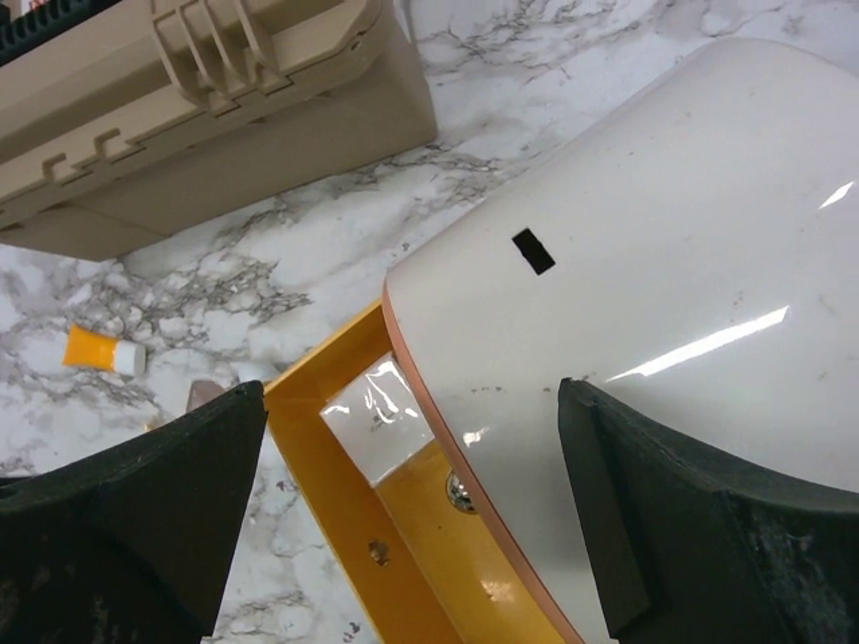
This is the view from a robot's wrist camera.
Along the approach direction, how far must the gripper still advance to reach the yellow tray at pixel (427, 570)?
1.2 cm
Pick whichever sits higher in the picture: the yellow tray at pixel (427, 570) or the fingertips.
the fingertips
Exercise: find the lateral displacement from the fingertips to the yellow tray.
0.2 cm to the right
